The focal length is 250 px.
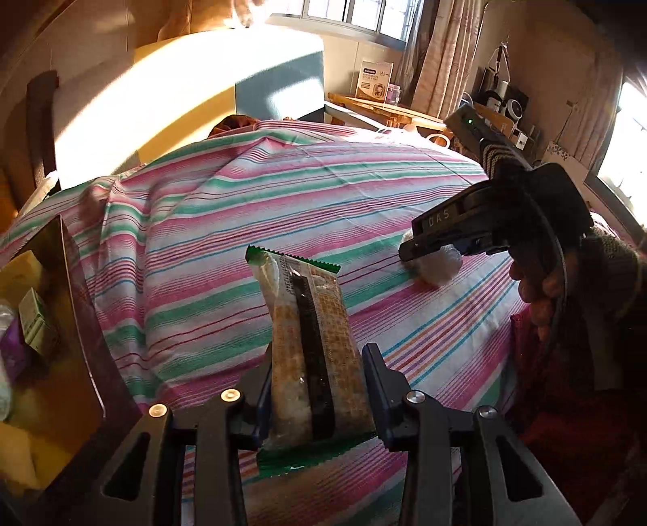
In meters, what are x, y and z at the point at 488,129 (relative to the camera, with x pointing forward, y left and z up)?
(0.113, -0.111, 0.102)

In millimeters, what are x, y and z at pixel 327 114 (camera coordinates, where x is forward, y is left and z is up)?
(887, -26, 721)

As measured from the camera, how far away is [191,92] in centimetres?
57.8

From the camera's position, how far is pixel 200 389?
0.131 metres

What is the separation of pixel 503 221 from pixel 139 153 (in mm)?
996

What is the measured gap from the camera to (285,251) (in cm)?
22.8

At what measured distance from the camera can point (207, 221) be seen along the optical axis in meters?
0.242

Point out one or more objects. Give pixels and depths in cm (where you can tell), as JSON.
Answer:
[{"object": "green carton", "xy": [36, 323]}, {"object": "dark cardboard box", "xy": [77, 323]}, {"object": "wooden table", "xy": [387, 107]}, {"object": "white plastic ball", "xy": [442, 266], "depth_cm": 21.1}, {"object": "clear cracker packet", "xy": [311, 347]}, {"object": "striped bedsheet", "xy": [282, 194], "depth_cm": 29.6}]

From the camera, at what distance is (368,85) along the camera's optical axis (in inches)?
36.08

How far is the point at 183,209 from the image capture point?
0.781 ft

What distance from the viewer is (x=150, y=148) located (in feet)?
2.052

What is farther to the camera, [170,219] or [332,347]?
[170,219]

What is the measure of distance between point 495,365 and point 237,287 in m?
0.227

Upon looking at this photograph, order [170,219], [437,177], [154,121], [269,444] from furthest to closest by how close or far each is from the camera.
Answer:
[154,121] → [437,177] → [170,219] → [269,444]

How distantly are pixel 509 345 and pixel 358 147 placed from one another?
45.8 centimetres

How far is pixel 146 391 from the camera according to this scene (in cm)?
12.7

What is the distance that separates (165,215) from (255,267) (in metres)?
0.198

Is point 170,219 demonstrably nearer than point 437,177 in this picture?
Yes
